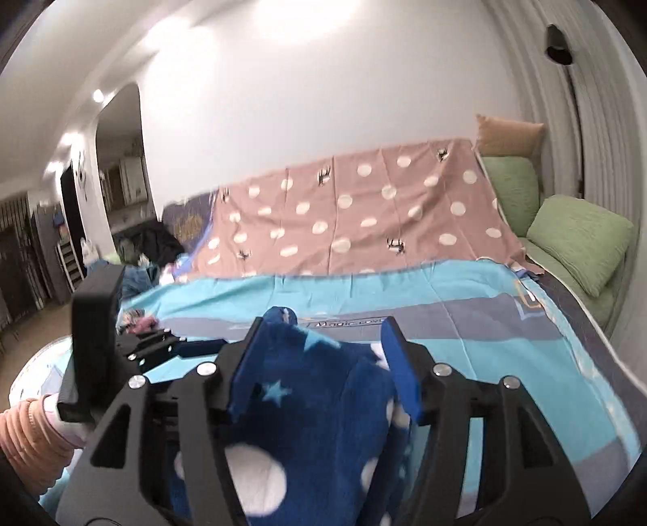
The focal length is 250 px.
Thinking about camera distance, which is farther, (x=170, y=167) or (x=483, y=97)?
(x=170, y=167)

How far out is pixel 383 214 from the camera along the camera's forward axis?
100.5 cm

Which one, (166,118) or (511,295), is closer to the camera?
(511,295)

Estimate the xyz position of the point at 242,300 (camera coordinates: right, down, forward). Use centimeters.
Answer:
(-26.3, 14.5, 76.9)

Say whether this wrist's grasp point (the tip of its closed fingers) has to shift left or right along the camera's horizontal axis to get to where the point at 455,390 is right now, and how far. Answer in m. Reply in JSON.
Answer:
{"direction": "right", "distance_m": 0.042}

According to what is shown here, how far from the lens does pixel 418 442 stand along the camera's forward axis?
191 millimetres

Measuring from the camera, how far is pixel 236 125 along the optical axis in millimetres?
1358

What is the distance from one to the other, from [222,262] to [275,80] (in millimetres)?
1126

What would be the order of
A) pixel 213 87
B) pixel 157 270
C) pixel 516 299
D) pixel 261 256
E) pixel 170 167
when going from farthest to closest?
pixel 170 167 → pixel 213 87 → pixel 157 270 → pixel 261 256 → pixel 516 299

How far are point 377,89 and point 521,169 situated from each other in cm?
87.7

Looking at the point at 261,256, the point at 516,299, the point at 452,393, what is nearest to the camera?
the point at 452,393

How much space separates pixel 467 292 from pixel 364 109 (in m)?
1.102

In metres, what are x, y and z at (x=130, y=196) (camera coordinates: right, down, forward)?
(-3.163, -0.984, 3.081)

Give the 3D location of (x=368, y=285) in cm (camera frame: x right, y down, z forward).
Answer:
(13.5, 8.9, 73.7)

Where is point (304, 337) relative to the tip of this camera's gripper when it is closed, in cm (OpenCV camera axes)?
(-2.2, 5.1, 12.9)

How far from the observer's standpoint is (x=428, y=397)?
69 millimetres

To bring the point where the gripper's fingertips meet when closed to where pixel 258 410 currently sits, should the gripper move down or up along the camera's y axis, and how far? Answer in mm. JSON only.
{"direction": "down", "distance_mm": 92}

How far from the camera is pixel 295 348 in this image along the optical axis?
0.244 m

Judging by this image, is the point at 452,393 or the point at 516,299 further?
the point at 516,299

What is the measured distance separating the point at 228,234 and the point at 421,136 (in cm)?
113.2

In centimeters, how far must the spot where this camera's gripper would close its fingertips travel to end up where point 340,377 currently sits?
11.2

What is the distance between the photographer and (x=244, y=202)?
4.256 ft

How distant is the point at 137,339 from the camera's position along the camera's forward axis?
0.600 feet

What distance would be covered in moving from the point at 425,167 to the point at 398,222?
35.4cm

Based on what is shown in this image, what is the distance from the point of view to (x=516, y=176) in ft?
2.972

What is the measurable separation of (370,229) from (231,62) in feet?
4.863

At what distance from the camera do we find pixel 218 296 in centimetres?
78.2
